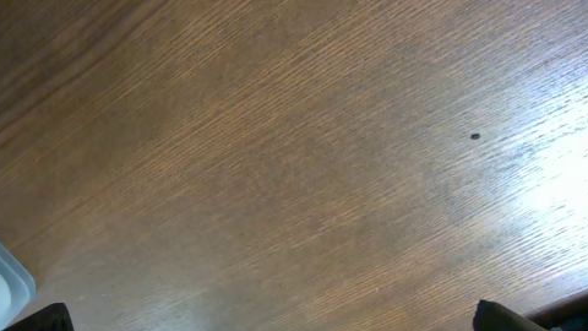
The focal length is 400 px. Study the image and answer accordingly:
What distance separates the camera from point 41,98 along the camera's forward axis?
267mm

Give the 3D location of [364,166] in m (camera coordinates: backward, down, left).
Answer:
(-0.265, 0.001, -0.046)

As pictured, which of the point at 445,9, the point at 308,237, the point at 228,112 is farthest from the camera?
the point at 308,237

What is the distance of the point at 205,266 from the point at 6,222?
0.165 metres

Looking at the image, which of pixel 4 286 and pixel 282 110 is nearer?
pixel 282 110

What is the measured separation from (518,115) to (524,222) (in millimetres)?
71

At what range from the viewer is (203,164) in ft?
0.894

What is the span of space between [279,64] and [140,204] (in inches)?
5.62

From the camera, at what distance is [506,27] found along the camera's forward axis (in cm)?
23.6

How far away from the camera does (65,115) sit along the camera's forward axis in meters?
0.269

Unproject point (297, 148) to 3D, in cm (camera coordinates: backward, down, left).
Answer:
(-26.5, -1.1, -0.2)

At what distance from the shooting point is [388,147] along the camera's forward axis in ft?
0.855

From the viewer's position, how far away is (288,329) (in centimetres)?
30.6

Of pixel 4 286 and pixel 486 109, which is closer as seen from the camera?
pixel 486 109

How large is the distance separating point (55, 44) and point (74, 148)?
72 millimetres

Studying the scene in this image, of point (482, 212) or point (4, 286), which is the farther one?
point (4, 286)

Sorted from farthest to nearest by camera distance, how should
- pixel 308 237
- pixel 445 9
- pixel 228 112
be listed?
pixel 308 237 > pixel 228 112 > pixel 445 9

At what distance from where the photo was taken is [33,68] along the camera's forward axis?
0.857 ft

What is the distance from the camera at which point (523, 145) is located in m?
0.254

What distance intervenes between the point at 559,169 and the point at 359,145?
12.3cm

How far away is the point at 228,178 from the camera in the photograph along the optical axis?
0.899ft

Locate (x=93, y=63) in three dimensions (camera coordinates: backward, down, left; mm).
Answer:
(-258, -68, 134)

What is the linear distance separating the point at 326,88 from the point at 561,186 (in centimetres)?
16.0
